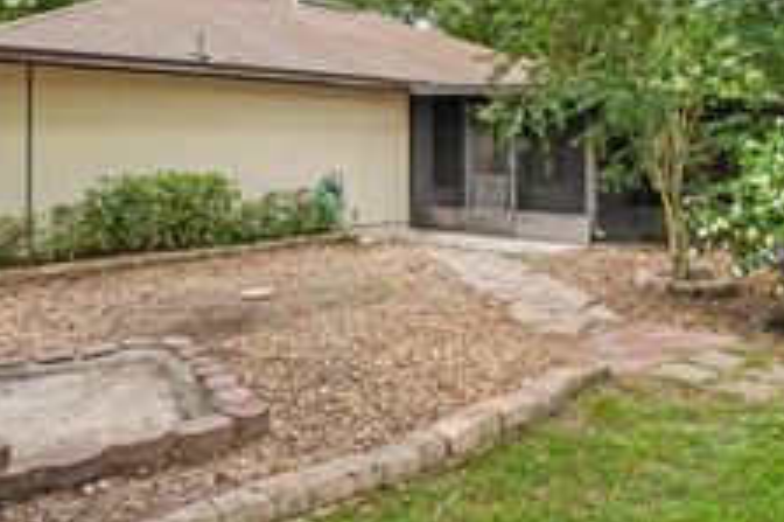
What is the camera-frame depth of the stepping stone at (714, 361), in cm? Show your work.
Edges: (692, 354), (739, 366)
Real span parallel to the image plane: about 31.1 cm
Span in pixels = sqrt((739 - 692)^2 + (366 - 354)^2) = 49 px
Focal length: about 760 px
Depth = focal length * real span / span in pixels = 760 * 31.1 / 49 = 482.4 cm
